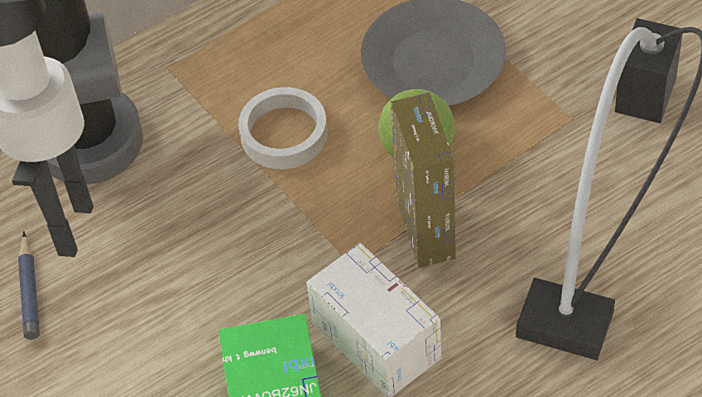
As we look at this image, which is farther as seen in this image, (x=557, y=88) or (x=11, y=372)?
(x=557, y=88)

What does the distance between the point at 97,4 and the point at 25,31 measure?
40.63 inches

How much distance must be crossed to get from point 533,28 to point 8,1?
0.839 meters

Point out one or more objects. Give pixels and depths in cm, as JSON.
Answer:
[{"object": "marker", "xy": [28, 291], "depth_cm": 177.1}, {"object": "plate", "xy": [434, 50], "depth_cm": 194.3}]

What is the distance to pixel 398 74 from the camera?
75.81 inches

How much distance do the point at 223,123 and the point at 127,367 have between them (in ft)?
1.048

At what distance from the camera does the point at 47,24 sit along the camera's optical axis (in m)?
1.708

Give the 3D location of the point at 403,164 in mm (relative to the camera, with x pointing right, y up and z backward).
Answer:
(52, 34, -1701)

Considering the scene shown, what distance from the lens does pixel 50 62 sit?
1383mm

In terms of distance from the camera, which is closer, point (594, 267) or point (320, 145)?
point (594, 267)

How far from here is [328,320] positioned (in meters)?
1.700

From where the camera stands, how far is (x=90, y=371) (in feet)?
5.673

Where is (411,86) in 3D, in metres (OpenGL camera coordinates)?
(0.067, 0.125, -1.914)

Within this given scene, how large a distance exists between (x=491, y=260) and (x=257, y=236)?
248mm

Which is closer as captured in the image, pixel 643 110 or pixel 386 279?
pixel 386 279

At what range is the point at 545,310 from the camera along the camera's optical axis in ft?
5.601

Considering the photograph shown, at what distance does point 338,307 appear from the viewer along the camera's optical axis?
1664 millimetres

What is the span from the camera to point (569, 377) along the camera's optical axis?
1692 mm
